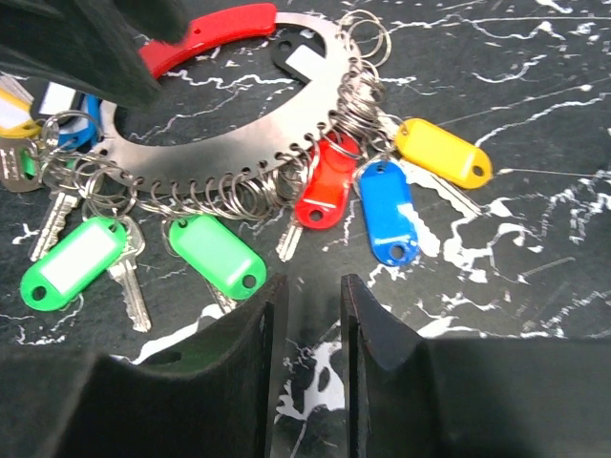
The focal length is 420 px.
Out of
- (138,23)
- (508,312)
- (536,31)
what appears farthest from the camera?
(536,31)

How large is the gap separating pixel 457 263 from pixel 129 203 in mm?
152

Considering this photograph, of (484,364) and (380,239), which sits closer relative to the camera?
(484,364)

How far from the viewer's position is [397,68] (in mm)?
208

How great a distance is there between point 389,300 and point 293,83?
0.379 ft

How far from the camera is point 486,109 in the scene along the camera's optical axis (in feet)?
0.657

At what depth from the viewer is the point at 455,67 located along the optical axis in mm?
207

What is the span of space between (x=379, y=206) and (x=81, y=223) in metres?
0.133

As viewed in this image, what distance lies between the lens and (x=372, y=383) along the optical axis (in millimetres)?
63

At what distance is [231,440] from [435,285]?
0.130 m

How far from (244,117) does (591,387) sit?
0.193 meters

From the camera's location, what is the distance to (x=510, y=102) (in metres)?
0.200

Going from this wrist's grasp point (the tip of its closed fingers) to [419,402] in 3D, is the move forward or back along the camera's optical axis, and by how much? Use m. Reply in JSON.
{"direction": "back", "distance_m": 0.104}

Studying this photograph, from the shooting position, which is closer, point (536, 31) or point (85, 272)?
point (85, 272)

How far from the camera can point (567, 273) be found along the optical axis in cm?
17.9

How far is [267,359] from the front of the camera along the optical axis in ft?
0.370

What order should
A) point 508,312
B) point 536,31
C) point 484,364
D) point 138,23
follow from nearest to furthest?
point 484,364, point 138,23, point 508,312, point 536,31

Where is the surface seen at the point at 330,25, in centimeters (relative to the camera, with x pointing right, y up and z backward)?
(1.3, 10.3, -21.0)

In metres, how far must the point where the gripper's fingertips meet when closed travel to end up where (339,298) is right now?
0.036

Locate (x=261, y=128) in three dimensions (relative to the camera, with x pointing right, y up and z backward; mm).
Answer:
(-20, 46, -192)

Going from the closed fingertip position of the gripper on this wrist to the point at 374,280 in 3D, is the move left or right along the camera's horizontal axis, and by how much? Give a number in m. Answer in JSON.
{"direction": "right", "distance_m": 0.028}

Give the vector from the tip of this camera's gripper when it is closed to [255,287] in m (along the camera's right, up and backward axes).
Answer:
(-0.024, -0.006, -0.033)

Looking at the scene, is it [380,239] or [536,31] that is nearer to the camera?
[380,239]

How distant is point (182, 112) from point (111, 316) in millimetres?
100

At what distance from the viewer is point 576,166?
0.191 metres

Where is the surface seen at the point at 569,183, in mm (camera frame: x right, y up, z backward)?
(127, 22, -189)

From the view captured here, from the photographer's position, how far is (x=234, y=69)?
0.211m
